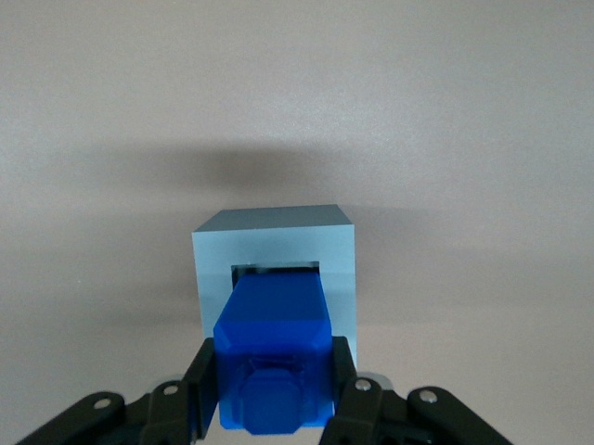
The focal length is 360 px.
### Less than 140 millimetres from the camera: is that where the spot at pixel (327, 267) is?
No.

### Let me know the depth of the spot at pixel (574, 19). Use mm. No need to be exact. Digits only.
257

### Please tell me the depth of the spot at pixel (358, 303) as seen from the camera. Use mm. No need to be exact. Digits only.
294

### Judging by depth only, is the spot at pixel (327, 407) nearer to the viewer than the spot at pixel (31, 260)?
Yes.

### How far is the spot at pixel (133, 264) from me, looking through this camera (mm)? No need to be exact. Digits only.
283

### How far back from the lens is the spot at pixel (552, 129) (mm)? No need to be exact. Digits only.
271

